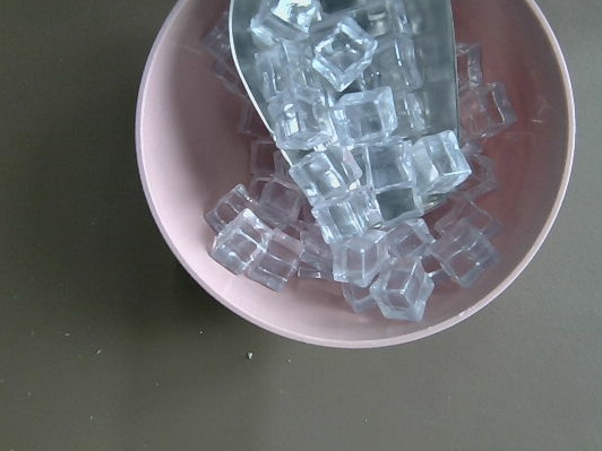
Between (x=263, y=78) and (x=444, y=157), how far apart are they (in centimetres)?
9.1

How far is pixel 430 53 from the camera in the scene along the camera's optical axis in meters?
0.240

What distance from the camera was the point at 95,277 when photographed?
0.342 meters

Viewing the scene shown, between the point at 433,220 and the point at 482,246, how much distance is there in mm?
28

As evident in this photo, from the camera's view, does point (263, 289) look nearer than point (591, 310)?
Yes

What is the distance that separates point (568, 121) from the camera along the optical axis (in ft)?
0.769

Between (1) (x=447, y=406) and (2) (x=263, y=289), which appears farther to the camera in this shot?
(1) (x=447, y=406)

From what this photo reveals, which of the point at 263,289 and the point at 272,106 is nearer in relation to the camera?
the point at 272,106

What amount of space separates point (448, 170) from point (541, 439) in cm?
20.2

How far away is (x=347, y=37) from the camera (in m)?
0.234

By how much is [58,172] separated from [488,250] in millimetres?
269

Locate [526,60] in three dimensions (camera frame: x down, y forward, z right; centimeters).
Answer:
(-8.0, 25.1, 10.9)

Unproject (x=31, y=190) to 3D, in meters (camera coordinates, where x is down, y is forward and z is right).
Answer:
(-0.023, 0.344, -0.176)

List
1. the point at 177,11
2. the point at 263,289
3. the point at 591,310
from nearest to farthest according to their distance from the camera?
the point at 177,11
the point at 263,289
the point at 591,310

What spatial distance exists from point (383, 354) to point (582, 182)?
0.544ft

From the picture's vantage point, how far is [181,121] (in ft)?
0.892

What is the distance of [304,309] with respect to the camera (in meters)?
0.270

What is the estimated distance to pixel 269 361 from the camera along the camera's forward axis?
33.6cm

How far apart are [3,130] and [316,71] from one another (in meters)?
0.226

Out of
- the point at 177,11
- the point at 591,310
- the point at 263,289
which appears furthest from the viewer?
the point at 591,310

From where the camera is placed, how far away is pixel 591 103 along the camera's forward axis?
1.071 feet

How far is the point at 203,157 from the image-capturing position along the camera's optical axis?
29.3cm

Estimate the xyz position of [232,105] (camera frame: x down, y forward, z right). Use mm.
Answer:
(-70, 306, -40)
